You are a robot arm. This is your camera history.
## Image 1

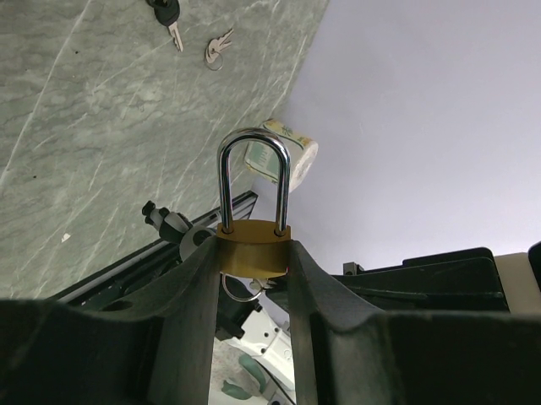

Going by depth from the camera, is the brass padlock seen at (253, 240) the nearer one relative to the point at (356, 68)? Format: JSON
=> {"estimate": true}
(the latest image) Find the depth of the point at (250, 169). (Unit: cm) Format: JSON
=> {"estimate_cm": 58.5}
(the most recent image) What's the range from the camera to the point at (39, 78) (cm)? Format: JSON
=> {"estimate_cm": 20.7}
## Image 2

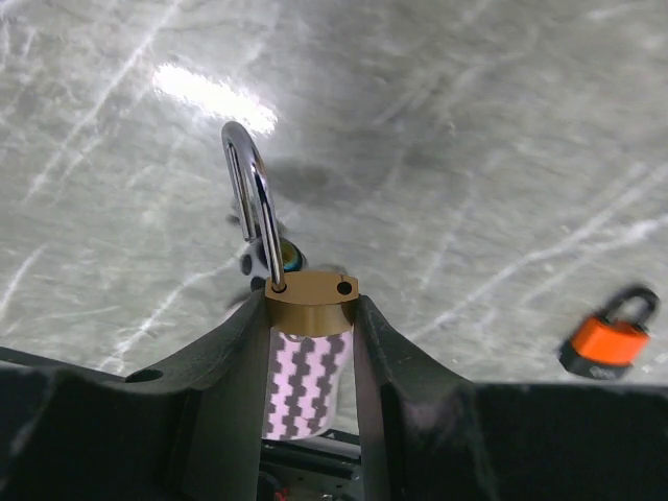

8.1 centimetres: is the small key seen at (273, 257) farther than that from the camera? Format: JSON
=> {"estimate": true}
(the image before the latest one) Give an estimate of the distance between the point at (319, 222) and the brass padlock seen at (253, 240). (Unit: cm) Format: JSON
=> {"estimate_cm": 59.8}
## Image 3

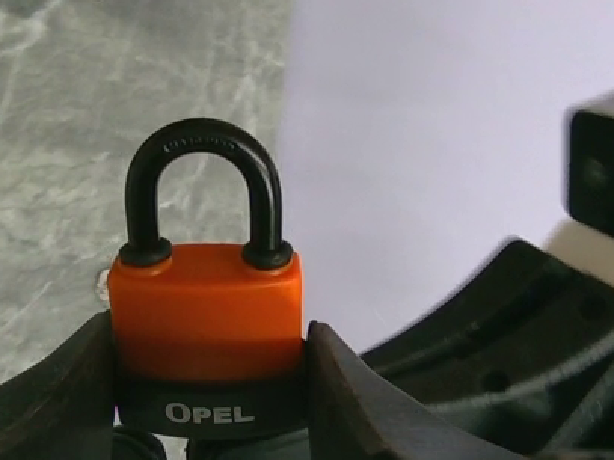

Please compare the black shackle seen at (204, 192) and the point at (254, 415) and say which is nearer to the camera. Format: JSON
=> {"estimate": "point at (254, 415)"}
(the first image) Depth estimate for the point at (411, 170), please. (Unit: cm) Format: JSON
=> {"estimate_cm": 60.5}
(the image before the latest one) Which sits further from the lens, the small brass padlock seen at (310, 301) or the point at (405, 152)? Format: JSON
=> {"estimate": "point at (405, 152)"}
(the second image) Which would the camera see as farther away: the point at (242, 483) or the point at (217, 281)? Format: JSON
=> {"estimate": "point at (217, 281)"}
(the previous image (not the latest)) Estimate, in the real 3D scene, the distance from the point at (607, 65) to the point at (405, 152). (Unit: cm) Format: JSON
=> {"estimate_cm": 10.2}
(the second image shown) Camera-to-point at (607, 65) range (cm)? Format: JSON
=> {"estimate_cm": 19.2}
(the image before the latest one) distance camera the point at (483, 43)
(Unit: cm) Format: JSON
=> {"estimate_cm": 18.6}
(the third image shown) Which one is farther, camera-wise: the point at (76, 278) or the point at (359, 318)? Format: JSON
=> {"estimate": "point at (359, 318)"}
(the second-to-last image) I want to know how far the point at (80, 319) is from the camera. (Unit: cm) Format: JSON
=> {"estimate_cm": 27.8}
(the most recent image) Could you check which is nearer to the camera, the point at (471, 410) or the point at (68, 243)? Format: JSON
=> {"estimate": "point at (471, 410)"}
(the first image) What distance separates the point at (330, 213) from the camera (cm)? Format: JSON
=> {"estimate_cm": 69.6}
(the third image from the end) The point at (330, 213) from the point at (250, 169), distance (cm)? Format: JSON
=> {"estimate_cm": 21.2}
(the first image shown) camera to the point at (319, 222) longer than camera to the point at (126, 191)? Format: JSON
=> {"estimate": true}
